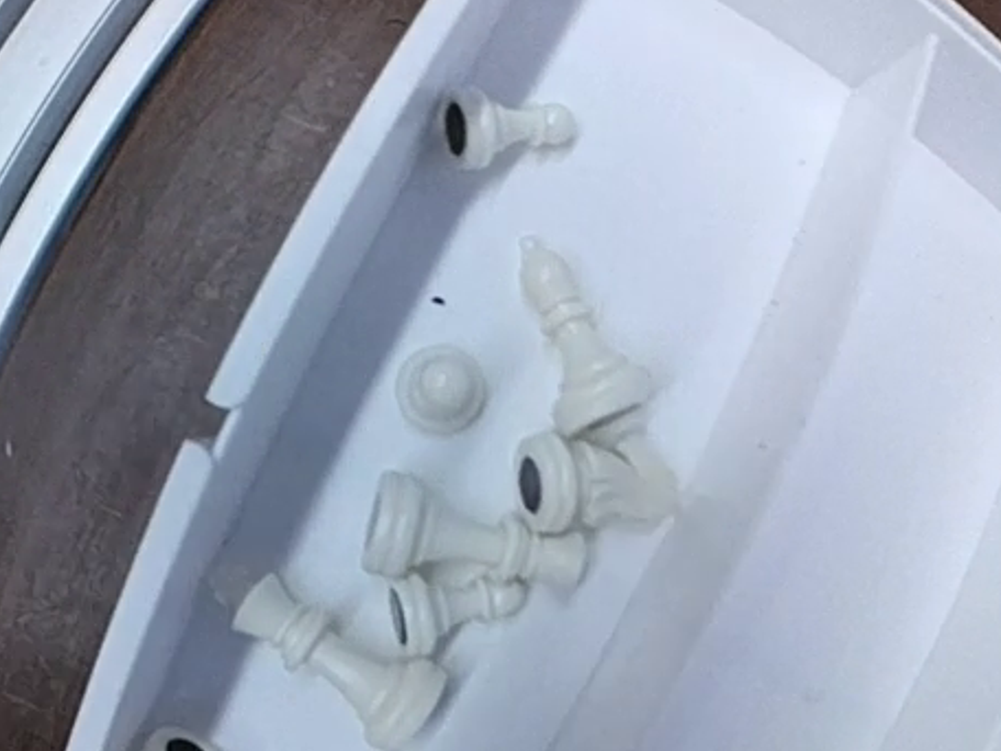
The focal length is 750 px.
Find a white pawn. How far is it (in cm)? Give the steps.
Position in the image: (396, 697)
Opposite edges: (238, 612), (428, 719)
Span in the image = sqrt((428 - 238)^2 + (719 - 612)^2) = 218 px
Actual span: about 3.9 cm
Depth = focal length * actual span / span in the image = 750 * 3.9 / 218 = 13.4 cm
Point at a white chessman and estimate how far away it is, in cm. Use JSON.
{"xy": [484, 130], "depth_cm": 12.0}
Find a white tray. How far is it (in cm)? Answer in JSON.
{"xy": [844, 692], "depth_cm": 15.0}
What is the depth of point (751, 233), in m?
0.139
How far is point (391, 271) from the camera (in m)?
0.135
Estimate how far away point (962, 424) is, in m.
0.147
